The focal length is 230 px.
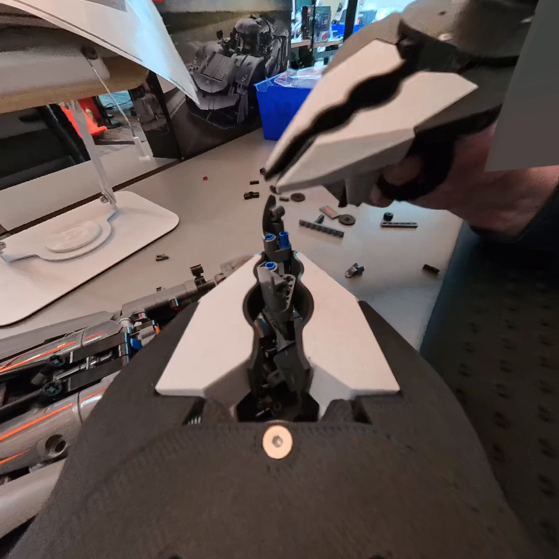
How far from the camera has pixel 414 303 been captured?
0.236 metres

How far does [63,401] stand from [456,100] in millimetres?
235

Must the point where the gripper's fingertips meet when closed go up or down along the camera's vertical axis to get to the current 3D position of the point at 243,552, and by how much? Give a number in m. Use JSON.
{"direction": "down", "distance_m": 0.058}

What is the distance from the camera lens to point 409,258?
0.920 ft

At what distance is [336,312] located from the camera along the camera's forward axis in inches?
3.48

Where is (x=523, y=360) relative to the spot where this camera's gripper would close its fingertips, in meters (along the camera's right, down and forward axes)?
(0.184, 0.076, 0.025)

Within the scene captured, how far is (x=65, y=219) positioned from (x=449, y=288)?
50.4 cm

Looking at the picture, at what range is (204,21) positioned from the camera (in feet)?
1.337

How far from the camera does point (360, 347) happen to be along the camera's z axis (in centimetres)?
7.5

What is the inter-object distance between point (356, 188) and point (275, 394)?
0.133m

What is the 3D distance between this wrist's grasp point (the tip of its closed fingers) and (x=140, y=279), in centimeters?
19.7

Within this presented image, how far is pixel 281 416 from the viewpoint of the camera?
0.132 m

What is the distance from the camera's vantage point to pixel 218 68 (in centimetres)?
46.1

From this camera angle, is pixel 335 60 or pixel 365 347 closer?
pixel 365 347

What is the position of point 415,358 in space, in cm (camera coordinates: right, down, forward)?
(4.1, 2.4, 7.2)

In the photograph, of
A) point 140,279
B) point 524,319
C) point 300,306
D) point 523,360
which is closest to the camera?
point 300,306

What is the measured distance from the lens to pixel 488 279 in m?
0.232

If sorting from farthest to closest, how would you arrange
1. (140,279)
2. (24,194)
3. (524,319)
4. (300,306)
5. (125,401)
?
(24,194) → (140,279) → (524,319) → (300,306) → (125,401)

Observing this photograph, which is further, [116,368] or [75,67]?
[75,67]

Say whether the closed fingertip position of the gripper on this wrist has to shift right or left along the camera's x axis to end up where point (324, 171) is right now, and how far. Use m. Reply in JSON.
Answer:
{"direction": "right", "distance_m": 0.021}

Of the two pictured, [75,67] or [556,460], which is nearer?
[556,460]

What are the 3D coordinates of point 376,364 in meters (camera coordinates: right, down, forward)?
(0.029, 0.025, 0.069)

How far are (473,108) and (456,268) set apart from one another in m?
0.192

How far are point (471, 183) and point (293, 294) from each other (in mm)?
165

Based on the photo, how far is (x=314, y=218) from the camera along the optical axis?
1.116 feet

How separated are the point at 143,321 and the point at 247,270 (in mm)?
111

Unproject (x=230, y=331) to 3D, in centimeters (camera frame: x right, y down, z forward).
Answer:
(-1.7, 1.8, 8.0)
